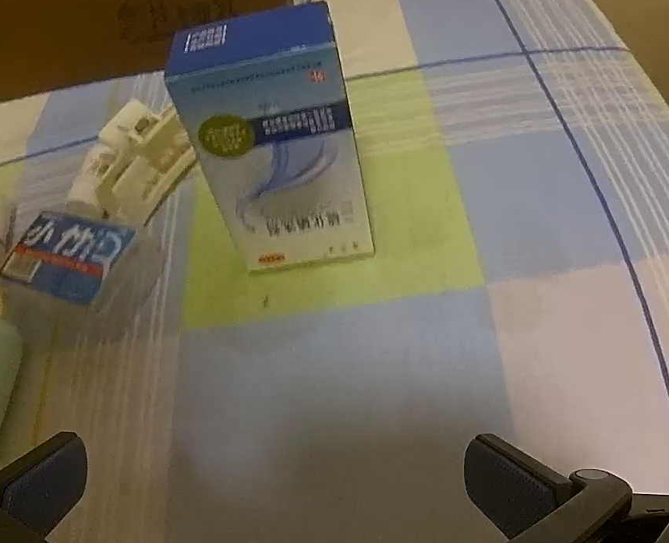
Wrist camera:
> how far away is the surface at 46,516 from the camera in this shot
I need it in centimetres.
Maybe 9.6 cm.
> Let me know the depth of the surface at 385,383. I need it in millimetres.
245 mm or so.
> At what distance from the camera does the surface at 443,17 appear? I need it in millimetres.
Its depth is about 400 mm.
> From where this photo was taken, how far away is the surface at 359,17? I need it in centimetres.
41.5 cm or so.
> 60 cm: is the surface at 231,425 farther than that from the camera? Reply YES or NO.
NO.
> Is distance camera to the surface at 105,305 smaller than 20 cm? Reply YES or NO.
NO.
